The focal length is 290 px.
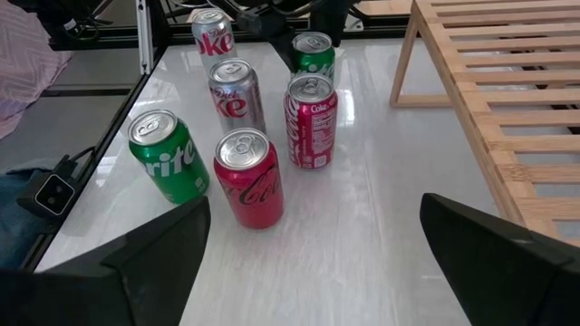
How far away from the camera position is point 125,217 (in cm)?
39.6

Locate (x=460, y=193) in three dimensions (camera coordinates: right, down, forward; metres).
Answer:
(0.228, 0.042, 0.383)

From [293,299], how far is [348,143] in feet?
0.79

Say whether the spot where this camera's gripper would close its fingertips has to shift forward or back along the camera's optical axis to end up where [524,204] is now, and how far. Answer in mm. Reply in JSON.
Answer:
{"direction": "forward", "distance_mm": 75}

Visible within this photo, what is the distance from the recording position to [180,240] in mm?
83

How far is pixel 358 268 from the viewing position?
1.089ft

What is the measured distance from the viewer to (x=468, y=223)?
0.08 meters

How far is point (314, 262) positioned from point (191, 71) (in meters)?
0.47

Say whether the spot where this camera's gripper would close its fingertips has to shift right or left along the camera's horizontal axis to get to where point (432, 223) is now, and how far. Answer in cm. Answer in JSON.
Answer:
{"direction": "right", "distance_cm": 3.9}

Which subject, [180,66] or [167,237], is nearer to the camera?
[167,237]

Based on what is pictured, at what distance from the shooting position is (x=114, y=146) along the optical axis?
0.49 m

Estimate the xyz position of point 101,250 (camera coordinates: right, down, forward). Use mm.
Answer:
(-43, 20, 67)

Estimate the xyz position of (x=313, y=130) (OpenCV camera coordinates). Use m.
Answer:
(0.031, -0.038, 0.356)

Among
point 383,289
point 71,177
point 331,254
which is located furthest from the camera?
point 71,177

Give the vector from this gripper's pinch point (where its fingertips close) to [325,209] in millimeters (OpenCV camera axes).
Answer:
(39, 44, 274)

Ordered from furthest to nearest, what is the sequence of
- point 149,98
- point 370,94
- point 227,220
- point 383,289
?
point 149,98 > point 370,94 > point 227,220 > point 383,289

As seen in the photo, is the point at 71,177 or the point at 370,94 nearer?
the point at 71,177

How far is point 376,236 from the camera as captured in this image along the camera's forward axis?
354 millimetres

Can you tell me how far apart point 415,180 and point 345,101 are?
18.9 cm

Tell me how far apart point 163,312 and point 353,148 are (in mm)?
399

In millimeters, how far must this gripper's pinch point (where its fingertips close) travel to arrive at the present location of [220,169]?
193

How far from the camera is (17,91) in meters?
2.00

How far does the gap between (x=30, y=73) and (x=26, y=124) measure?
18.05 inches

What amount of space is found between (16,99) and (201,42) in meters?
2.29

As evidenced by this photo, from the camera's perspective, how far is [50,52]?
2.28 meters

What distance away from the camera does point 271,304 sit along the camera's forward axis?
0.32 metres

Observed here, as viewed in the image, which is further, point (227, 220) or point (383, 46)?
point (383, 46)
